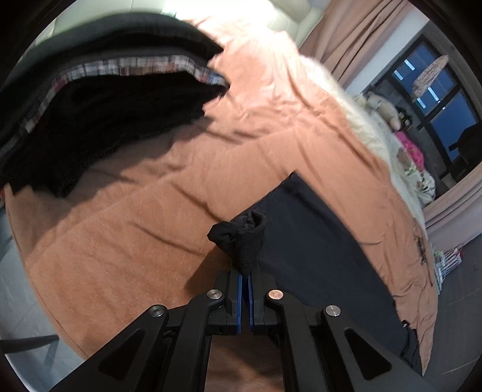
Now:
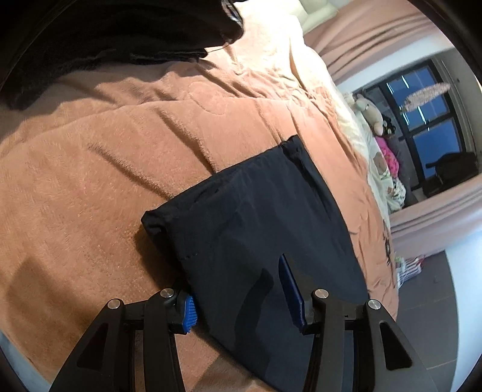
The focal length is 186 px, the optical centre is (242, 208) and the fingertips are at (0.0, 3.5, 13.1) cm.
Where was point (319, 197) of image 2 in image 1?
[324, 223]
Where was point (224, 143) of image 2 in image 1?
[231, 197]
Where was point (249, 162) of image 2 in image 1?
[254, 208]
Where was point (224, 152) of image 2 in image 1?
[231, 205]
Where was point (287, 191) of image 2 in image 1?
[289, 225]
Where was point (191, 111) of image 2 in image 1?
[199, 175]
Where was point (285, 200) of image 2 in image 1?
[287, 234]
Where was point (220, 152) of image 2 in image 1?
[227, 207]
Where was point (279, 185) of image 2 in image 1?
[280, 223]
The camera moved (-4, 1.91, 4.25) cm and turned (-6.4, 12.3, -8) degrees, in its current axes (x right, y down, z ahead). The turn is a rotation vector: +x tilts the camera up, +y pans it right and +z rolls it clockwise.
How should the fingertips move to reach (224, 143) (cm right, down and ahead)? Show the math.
Match in image 1: (231, 197)
Lens distortion: small
With the camera's turn undone = (231, 197) rotated by (6.4, -12.3, 8) degrees = (193, 171)
Parallax in x = 193 - 224 = -31 px
Pixels from centre = 193 - 242 = -49 px
Depth = (focal length · move right - pixels from centre · move ahead) / parallax = (186 · (-4) - (-49) · 4.25) / (-31) = (-744 - (-208.25)) / (-31) = -535.75 / (-31) = 17.3 cm
Right of the camera ≈ -1.7 cm
Down from the camera ≈ -6.3 cm
Offset = (right, down, depth) - fingertips = (-1.7, -6.3, 17.3) - (0.0, 3.5, 13.1) = (-1.7, -9.8, 4.2) cm
Between the fingers? no
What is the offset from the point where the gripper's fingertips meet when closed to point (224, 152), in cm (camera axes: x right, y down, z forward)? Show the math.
Match in image 1: (231, 205)
Lens distortion: small
With the camera's turn undone = (231, 205) rotated by (6.4, -12.3, 8) degrees = (192, 179)
Parallax in x = 192 - 224 = -32 px
Pixels from centre = 192 - 242 = -50 px
Depth = (focal length · move right - pixels from centre · move ahead) / parallax = (186 · (-4) - (-50) · 4.25) / (-32) = (-744 - (-212.5)) / (-32) = -531.5 / (-32) = 16.6 cm
Right of the camera ≈ -1.6 cm
Down from the camera ≈ -5.2 cm
Offset = (right, down, depth) - fingertips = (-1.6, -5.2, 16.6) - (0.0, 3.5, 13.1) = (-1.6, -8.7, 3.5) cm
Between the fingers? no
